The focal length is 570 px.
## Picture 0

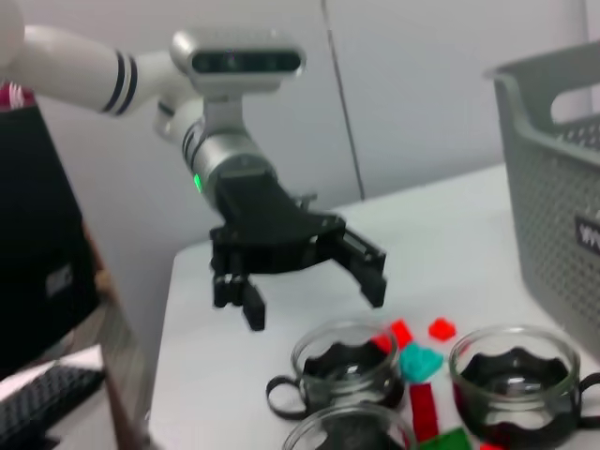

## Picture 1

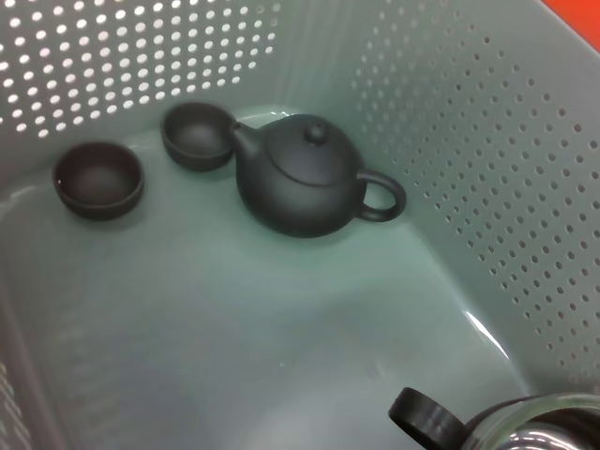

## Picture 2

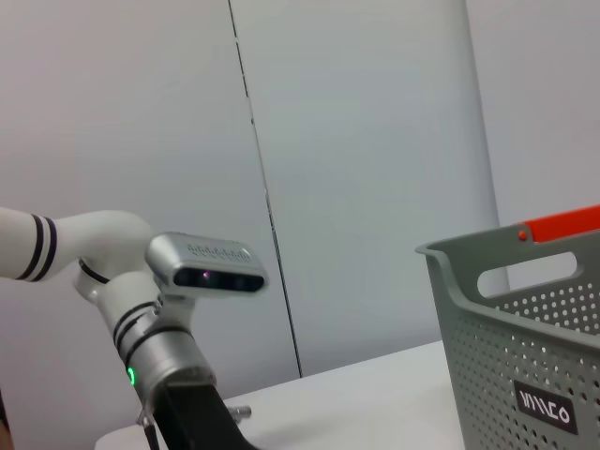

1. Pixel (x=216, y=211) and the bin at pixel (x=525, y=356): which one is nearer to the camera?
The bin at pixel (x=525, y=356)
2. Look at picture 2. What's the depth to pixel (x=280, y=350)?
86.8cm
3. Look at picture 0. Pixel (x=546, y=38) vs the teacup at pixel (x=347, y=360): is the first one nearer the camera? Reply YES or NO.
NO
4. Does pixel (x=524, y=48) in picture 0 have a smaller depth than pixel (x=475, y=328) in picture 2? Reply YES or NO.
NO
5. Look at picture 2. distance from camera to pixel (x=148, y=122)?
81.0cm
